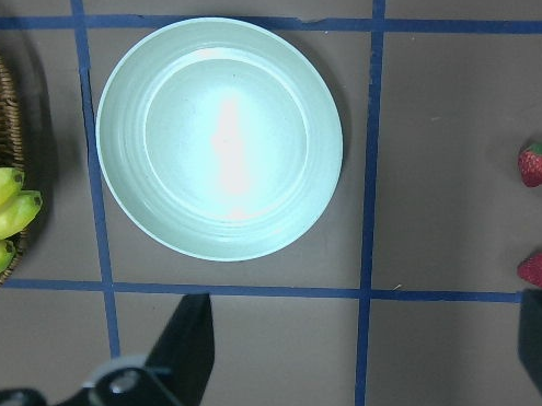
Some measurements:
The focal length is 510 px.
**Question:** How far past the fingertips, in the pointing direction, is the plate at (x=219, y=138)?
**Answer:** 0.274 m

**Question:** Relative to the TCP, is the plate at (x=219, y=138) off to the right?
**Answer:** no

